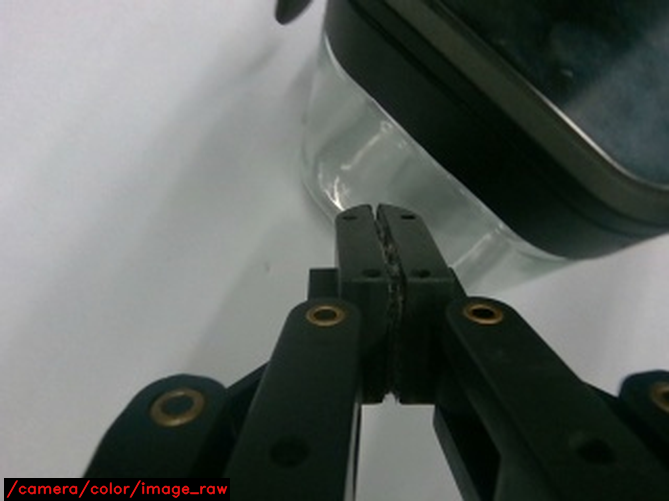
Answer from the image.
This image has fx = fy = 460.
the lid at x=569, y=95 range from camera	74 millimetres.
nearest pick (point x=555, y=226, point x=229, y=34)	Point x=555, y=226.
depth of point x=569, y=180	76 millimetres.
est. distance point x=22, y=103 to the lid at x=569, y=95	155 millimetres.
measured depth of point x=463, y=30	74 millimetres.
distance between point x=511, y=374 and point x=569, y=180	36 millimetres.
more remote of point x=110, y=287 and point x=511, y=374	Point x=110, y=287.
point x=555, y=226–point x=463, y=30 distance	40 millimetres.
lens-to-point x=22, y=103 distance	144 millimetres.
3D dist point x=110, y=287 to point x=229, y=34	96 millimetres.
